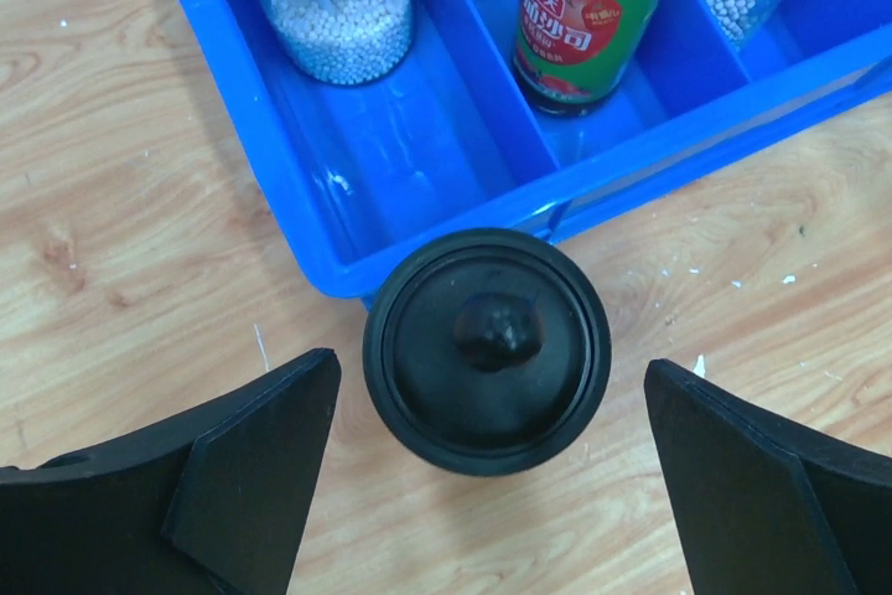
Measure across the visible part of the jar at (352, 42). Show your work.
Real size ≈ 5.6 cm
Endpoints: (283, 42), (410, 42)
Size in pixels = 410 - 283 = 127 px
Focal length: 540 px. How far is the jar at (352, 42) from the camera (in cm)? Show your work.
Distance = focal length * real size / size in pixels = 540 * 5.6 / 127 = 23.8 cm
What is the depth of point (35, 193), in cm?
23.8
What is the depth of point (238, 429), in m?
0.094
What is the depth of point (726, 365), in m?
0.245
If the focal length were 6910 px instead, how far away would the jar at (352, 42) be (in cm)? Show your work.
Distance = focal length * real size / size in pixels = 6910 * 5.6 / 127 = 304.7 cm
